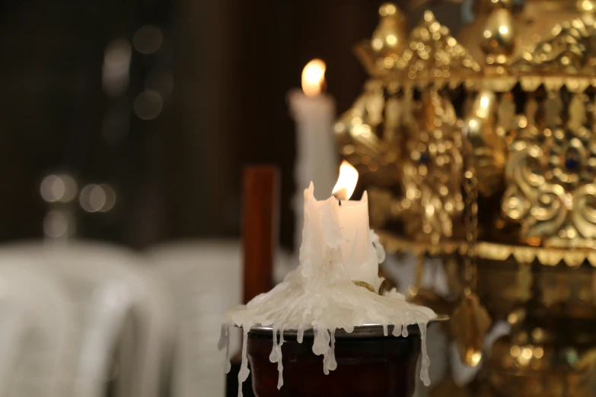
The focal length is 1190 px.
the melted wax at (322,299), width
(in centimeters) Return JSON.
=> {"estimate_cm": 9.4}
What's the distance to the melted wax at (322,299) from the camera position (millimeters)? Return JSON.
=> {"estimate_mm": 542}
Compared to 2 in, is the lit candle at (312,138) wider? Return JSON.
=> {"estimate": false}
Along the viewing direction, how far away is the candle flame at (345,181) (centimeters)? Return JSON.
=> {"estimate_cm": 58.8}
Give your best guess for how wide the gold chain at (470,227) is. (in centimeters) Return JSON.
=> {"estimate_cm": 0.7}
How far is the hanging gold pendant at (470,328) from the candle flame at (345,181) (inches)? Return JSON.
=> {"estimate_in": 5.6}
